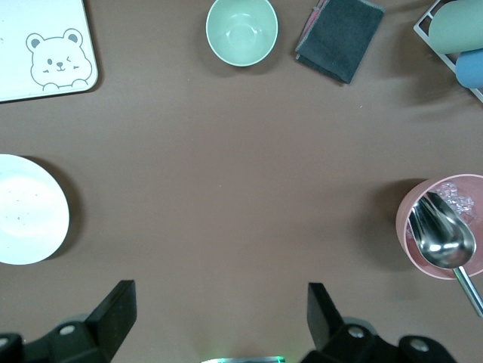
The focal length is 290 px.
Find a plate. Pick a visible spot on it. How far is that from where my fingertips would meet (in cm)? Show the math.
Where the fingertips would meet: at (224, 289), depth ≈ 16.4 cm
Plate: at (34, 208), depth ≈ 59.8 cm
Forward = object depth − fingertip depth = 59.8 − 16.4 = 43.4 cm
Right of the fingertips ≈ -42.2 cm
Down from the fingertips ≈ -0.7 cm
Total distance = √(forward² + right² + down²) = √(43.4² + (-42.2)² + (-0.7)²) = 60.5 cm
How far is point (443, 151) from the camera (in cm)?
58.1
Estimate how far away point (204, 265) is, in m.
0.628
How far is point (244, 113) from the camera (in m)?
0.565
